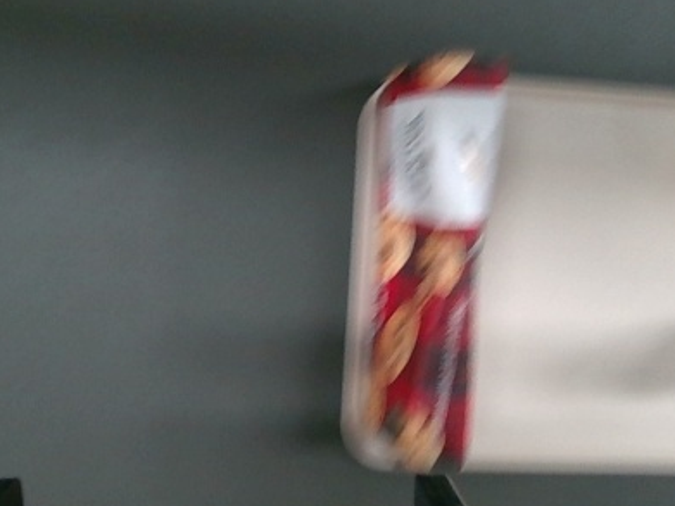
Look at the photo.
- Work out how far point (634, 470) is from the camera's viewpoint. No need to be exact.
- Depth: 52 cm.
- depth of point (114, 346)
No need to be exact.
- 44 cm, roughly.
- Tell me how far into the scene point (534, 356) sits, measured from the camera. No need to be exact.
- Approximately 50 cm.
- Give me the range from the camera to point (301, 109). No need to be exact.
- The camera is 47 cm from point (301, 109).
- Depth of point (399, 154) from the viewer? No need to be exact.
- About 45 cm from the camera.
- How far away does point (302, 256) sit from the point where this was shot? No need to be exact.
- Maybe 47 cm.
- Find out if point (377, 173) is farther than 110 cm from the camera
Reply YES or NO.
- NO.
